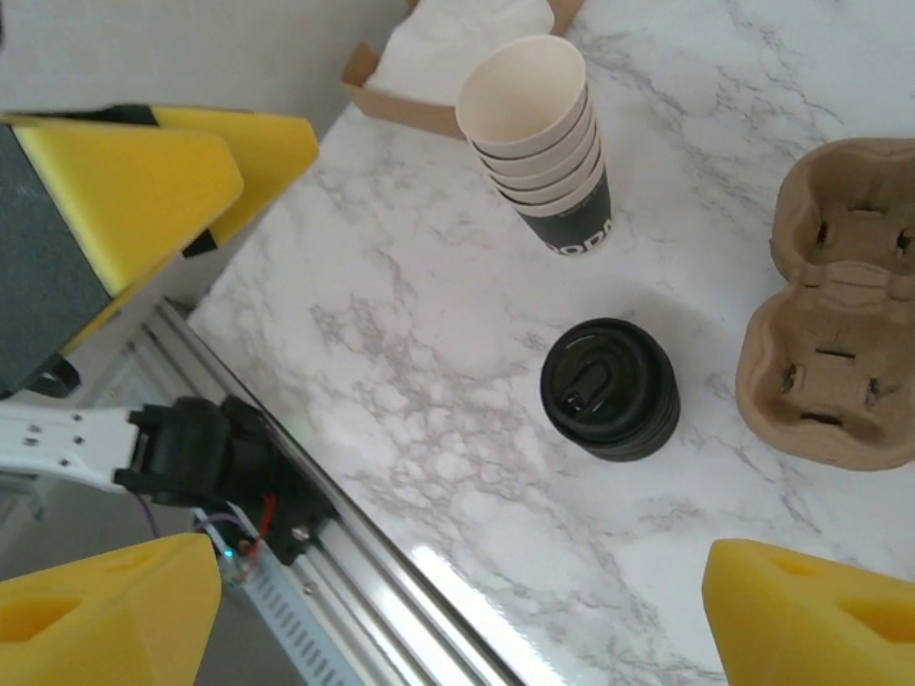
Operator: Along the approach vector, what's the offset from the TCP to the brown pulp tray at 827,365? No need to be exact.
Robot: That'd be 265 mm.
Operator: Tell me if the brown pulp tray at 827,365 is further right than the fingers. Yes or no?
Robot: yes
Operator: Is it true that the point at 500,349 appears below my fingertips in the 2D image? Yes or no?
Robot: No.
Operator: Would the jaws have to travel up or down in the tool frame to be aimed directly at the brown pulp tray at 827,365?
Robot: Move the gripper down.
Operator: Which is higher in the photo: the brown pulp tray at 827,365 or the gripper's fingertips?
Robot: The brown pulp tray at 827,365 is higher in the photo.
